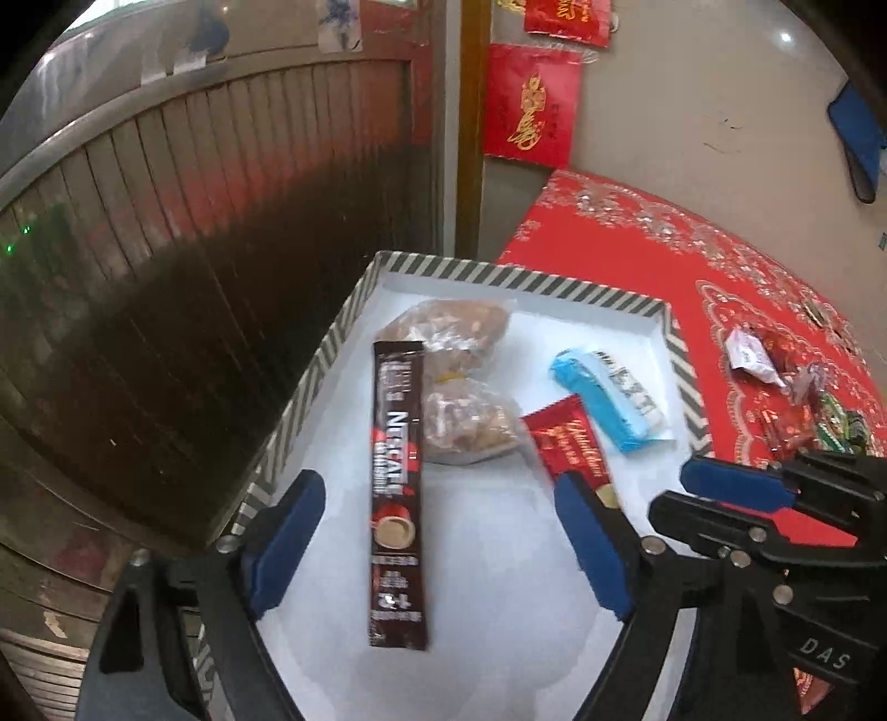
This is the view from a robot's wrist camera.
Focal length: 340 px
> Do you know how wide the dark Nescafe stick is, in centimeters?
Measured across, the dark Nescafe stick comes to 2.2 cm.
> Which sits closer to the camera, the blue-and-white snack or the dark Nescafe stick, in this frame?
Measured from the camera, the closer of the blue-and-white snack and the dark Nescafe stick is the dark Nescafe stick.
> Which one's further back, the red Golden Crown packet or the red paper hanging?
As for the red Golden Crown packet and the red paper hanging, the farther away is the red paper hanging.
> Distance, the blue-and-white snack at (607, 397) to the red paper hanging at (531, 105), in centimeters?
The 3D distance between the blue-and-white snack and the red paper hanging comes to 60.4 cm.
